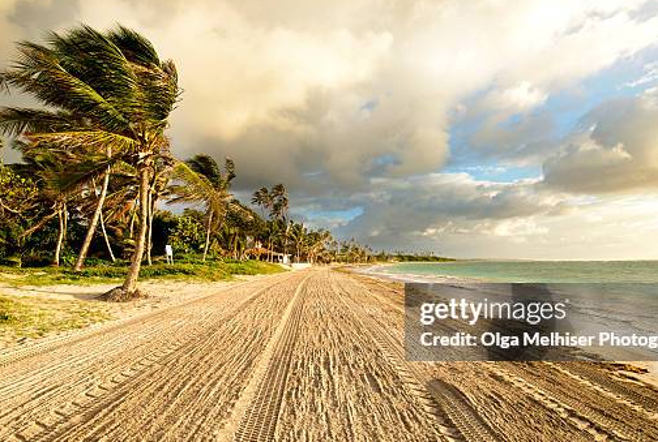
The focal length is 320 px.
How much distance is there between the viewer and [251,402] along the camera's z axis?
118 inches

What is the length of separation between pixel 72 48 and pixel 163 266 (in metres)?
13.1

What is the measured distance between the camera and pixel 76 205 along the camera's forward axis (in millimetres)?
27532

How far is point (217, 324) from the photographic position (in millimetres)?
6425

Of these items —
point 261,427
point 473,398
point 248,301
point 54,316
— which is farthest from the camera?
point 248,301

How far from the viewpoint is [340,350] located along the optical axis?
485 cm

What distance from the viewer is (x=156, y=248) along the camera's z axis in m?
38.9

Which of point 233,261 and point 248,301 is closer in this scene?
point 248,301

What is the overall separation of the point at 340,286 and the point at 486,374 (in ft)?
44.5

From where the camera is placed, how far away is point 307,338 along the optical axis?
5518 millimetres

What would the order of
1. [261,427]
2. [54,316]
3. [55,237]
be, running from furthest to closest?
[55,237], [54,316], [261,427]

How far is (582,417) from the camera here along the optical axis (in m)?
2.85

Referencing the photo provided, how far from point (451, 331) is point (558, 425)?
4.18 m

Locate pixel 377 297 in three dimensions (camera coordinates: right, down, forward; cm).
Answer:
(193, 306, 1231)

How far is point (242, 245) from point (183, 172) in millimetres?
45434

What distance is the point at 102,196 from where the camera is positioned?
58.3 ft

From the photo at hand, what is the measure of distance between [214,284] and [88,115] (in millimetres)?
9463

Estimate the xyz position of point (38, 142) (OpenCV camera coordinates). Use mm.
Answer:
(-7513, -1991, 8423)

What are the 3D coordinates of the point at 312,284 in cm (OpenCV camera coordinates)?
(-90, 366, 1774)

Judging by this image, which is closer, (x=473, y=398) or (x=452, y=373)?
(x=473, y=398)

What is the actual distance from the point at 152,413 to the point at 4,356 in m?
3.08

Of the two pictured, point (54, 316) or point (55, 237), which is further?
point (55, 237)

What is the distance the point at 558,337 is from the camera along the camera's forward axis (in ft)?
23.6
